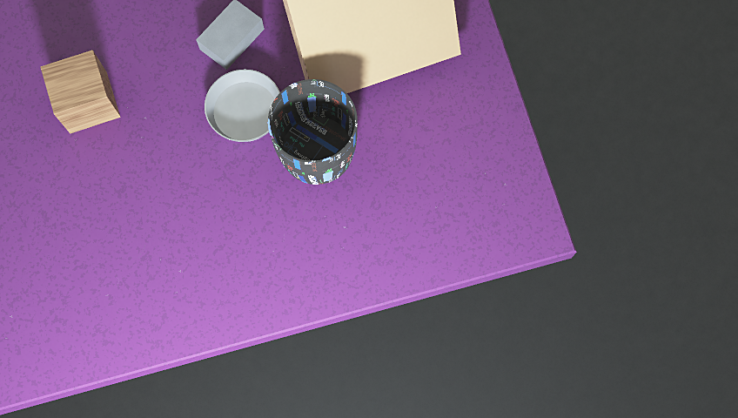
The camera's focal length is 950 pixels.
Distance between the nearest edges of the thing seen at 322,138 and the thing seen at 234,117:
0.7 cm
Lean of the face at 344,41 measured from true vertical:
30 degrees
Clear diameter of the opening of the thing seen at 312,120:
8.2 cm
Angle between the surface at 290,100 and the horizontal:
89 degrees
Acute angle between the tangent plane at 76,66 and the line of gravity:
90 degrees
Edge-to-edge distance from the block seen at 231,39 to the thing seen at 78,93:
10.1 cm
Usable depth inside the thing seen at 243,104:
1.6 cm
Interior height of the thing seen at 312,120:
8.0 cm
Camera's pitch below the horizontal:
74 degrees
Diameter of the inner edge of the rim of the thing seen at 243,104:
7.8 cm
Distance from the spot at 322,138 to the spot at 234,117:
9.5 cm
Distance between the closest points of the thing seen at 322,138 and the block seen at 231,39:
9.2 cm
